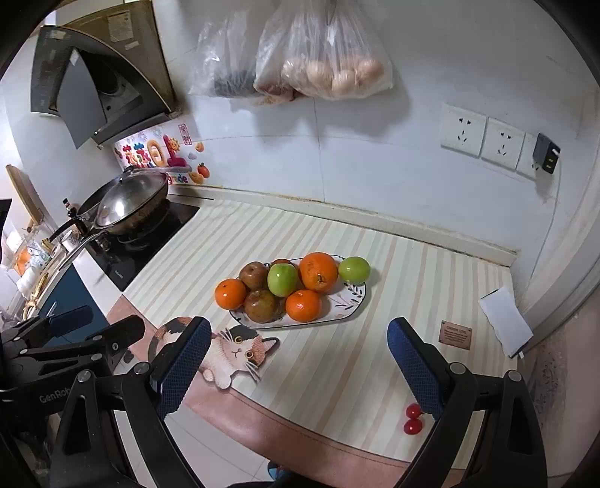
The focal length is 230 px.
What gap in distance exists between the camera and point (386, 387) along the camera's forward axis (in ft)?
1.055

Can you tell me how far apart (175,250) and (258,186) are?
0.319 m

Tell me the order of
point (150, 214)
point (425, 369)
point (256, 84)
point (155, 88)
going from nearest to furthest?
point (425, 369) < point (256, 84) < point (155, 88) < point (150, 214)

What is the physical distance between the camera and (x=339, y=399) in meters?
0.322

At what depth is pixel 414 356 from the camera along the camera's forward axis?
3.18 inches

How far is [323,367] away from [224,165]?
0.630m

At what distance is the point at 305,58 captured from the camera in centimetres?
27.8

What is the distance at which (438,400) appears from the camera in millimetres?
58

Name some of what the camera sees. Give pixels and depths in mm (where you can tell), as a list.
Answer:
- cat-shaped mat (229, 350): 406 mm
- white card (505, 320)
- white patterned plate (350, 306): 424 mm

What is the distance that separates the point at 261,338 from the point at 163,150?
803 mm

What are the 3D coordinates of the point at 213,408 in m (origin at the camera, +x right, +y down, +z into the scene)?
(-0.150, 0.271, 0.326)

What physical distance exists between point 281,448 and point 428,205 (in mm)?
566

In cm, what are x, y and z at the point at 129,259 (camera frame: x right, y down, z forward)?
(-56.9, 1.4, 63.5)

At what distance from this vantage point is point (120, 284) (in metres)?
0.561

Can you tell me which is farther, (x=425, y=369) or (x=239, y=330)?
(x=239, y=330)

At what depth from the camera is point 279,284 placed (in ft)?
1.319

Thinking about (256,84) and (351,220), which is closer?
(256,84)

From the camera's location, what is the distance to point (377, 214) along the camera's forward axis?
552 millimetres
